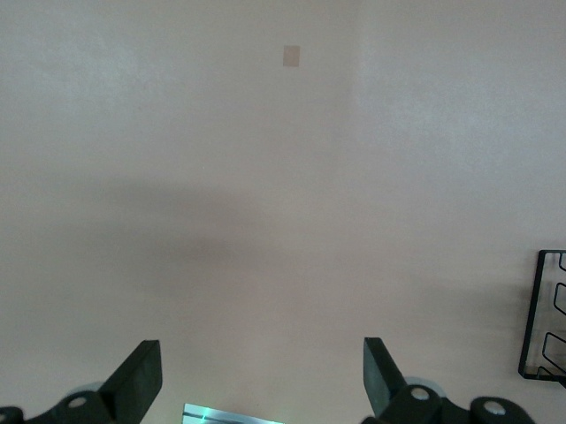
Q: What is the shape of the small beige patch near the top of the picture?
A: Roughly rectangular.
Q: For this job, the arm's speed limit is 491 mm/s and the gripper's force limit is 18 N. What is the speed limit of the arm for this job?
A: The arm's speed limit is 491 mm/s.
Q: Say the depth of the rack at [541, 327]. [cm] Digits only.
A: 56.4
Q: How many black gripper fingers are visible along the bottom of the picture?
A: Two fingers.
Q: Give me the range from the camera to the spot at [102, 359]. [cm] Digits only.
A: 63.9
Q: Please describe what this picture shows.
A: The picture shows a pale, mostly bare surface with two black gripper fingers at the bottom, a black wire-like object at the right edge, a light bluish object partly visible at the bottom, and a small beige patch near the top.
